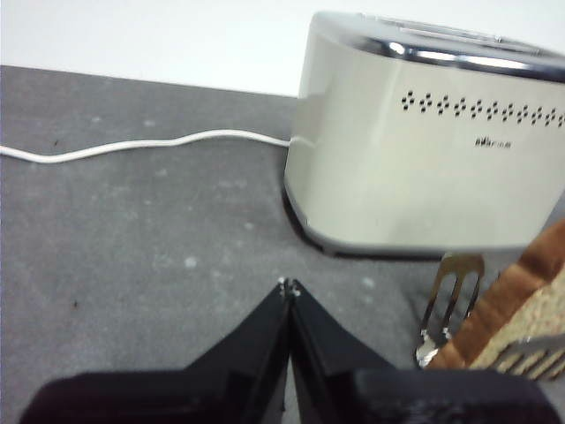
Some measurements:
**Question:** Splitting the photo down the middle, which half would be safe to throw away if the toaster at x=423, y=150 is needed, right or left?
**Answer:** left

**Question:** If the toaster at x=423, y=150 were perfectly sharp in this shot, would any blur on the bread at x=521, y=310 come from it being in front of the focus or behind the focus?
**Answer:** in front of the focus

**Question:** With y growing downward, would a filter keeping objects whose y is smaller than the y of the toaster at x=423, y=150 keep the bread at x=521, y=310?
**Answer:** no

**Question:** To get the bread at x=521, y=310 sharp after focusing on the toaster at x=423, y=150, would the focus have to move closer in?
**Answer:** yes

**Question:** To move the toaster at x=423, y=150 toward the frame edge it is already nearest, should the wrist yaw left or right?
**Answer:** left

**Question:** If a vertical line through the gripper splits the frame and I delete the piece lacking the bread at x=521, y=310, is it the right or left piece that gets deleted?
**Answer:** left

